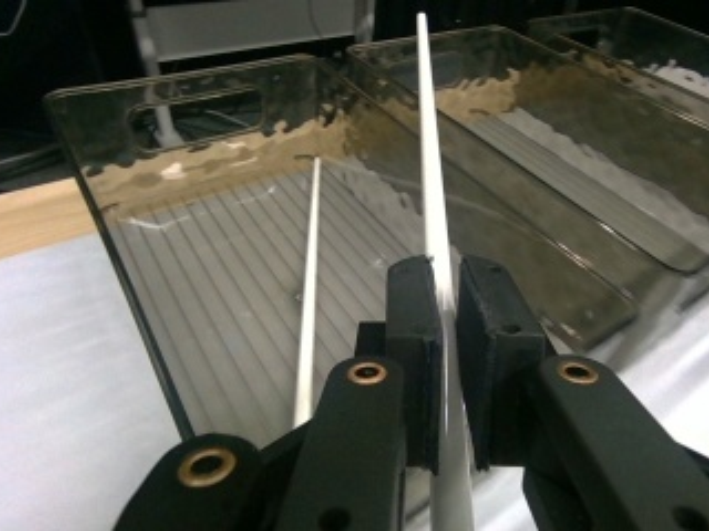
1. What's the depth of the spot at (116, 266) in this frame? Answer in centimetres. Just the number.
17.4
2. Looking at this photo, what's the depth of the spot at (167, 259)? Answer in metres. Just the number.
0.282
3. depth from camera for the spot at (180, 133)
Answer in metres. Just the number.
0.311
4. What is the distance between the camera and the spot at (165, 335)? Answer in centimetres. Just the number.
24.6
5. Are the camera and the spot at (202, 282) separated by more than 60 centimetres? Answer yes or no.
No
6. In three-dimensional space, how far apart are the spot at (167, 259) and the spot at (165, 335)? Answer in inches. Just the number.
2.1
